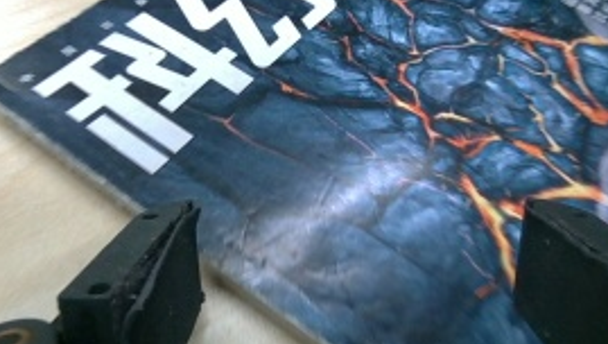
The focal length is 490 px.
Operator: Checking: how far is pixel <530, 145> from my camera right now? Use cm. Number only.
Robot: 13.7
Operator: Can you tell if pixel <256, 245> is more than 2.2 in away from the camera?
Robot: yes
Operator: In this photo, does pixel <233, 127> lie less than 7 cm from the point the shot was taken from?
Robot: no
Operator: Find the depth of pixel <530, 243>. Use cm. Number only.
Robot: 8.5
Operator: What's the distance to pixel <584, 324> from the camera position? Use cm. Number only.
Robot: 7.1
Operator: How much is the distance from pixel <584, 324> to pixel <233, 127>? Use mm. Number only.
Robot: 93
